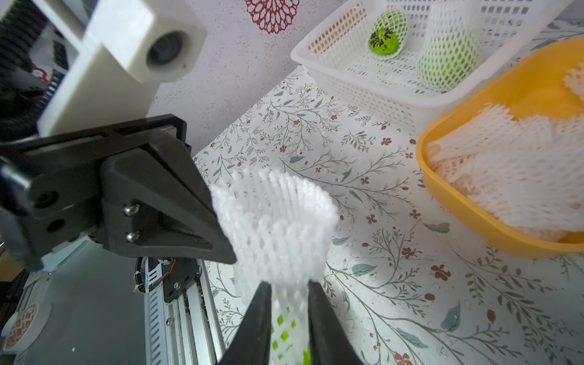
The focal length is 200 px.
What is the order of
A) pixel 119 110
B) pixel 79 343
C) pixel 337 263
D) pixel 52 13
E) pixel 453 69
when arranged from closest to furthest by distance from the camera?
pixel 52 13, pixel 119 110, pixel 337 263, pixel 453 69, pixel 79 343

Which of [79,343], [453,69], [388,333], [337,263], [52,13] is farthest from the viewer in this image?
[79,343]

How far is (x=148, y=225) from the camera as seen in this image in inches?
4.90

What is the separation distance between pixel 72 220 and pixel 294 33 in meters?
0.708

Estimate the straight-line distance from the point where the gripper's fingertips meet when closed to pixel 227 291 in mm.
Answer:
282

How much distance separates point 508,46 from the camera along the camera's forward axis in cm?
22.7

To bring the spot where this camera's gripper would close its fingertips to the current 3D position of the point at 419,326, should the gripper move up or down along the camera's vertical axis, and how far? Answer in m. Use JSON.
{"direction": "down", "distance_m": 0.095}

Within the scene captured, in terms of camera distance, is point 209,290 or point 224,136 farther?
point 224,136

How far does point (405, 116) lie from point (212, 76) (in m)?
0.524

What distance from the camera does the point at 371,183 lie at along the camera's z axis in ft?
1.062

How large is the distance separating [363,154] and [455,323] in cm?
23.5

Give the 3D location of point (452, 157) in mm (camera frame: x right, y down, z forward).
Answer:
(188, -23, 235)

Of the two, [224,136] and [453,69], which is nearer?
[453,69]

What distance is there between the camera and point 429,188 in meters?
0.262

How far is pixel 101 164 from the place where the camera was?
0.099 m

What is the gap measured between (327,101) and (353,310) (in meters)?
0.394

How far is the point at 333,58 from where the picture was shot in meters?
0.489

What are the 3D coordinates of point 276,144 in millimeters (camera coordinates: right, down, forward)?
(-29, -73, 472)

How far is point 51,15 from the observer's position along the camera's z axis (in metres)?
0.075

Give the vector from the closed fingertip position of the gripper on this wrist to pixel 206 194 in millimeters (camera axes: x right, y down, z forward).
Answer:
(-48, -42, 22)

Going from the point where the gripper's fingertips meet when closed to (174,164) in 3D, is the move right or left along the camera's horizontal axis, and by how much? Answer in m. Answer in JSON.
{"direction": "left", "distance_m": 0.067}

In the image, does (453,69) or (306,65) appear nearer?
(453,69)

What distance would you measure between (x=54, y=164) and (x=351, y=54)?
0.561 m

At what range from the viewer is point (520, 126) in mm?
236

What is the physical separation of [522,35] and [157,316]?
635 millimetres

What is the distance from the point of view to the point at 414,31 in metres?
0.439

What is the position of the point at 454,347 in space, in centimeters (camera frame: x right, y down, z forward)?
(16.1, 15.3, 19.8)
